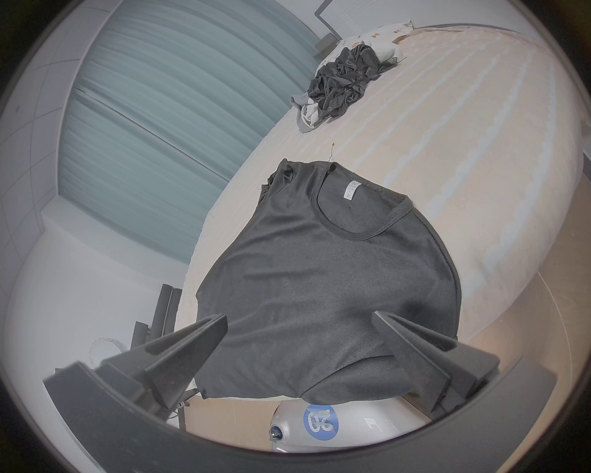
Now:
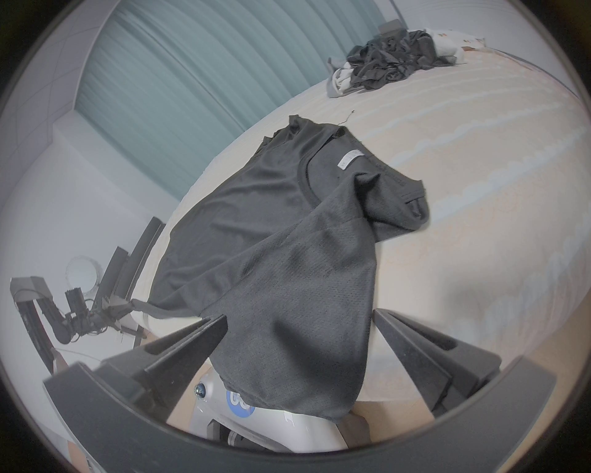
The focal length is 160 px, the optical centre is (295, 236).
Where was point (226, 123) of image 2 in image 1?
[209, 177]
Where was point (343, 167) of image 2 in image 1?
[349, 198]
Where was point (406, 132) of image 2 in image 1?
[385, 154]
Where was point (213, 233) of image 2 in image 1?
[252, 283]
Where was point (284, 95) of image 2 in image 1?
[253, 136]
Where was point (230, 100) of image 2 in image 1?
[206, 156]
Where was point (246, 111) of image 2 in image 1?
[224, 162]
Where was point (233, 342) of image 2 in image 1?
[319, 361]
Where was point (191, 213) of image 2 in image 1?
[213, 271]
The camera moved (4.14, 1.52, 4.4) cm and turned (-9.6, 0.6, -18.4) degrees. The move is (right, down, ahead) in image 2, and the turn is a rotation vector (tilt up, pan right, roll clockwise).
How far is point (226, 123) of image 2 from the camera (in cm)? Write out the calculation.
In image 1: (209, 177)
Lens distortion: too large to triangulate
Estimated depth ≈ 137.0 cm
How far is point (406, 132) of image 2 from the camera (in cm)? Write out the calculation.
In image 1: (385, 154)
Lens distortion: too large to triangulate
Estimated depth ≈ 14.5 cm
